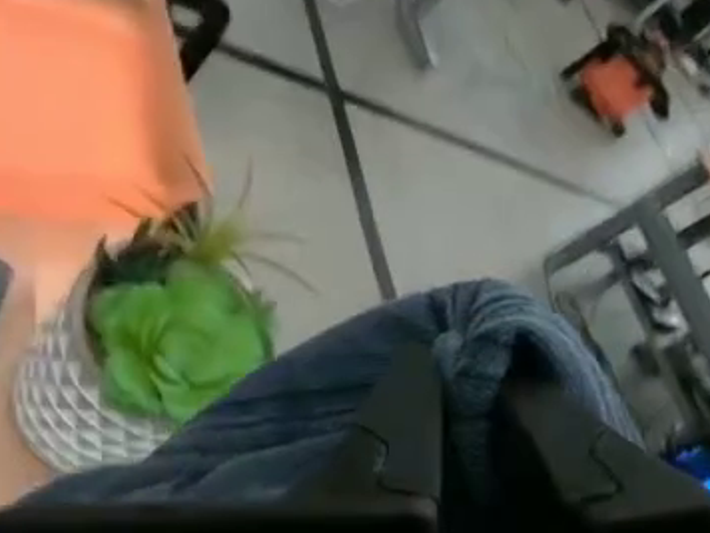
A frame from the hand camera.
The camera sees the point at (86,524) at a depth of 1.4 inches.
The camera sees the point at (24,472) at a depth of 16.5 inches.
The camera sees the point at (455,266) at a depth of 96.2 inches.
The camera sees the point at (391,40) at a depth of 121.0 inches.
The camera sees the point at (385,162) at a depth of 98.6 inches.
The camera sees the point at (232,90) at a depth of 84.7 inches.
